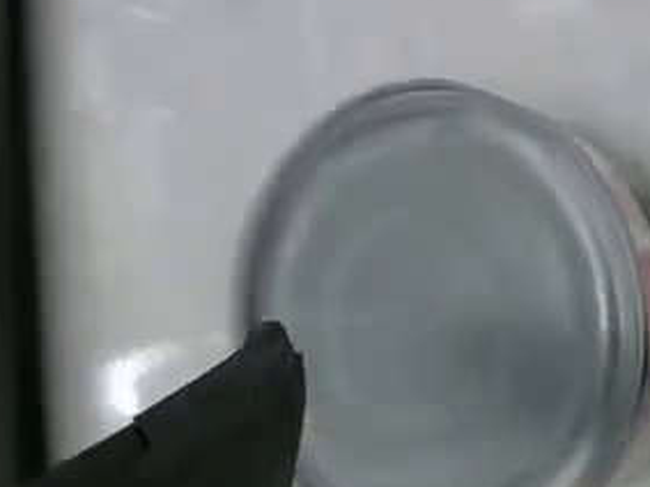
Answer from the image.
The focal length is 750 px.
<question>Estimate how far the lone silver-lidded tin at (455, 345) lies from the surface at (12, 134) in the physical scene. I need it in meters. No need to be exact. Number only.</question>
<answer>0.20</answer>
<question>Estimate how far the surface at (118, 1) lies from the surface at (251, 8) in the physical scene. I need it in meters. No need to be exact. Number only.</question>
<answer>0.07</answer>
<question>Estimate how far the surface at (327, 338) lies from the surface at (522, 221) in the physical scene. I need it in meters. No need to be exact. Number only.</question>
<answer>0.04</answer>
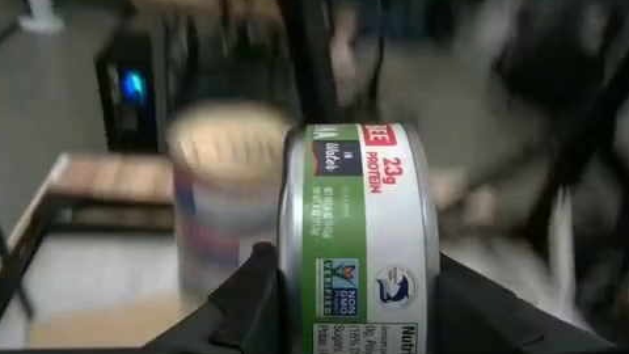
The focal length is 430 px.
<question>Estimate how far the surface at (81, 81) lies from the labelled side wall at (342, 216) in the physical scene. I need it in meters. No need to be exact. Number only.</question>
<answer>2.70</answer>
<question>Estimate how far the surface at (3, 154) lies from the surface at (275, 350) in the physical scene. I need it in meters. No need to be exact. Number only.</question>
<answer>2.19</answer>
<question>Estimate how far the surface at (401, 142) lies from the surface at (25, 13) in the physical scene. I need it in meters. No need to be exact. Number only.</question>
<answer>3.79</answer>
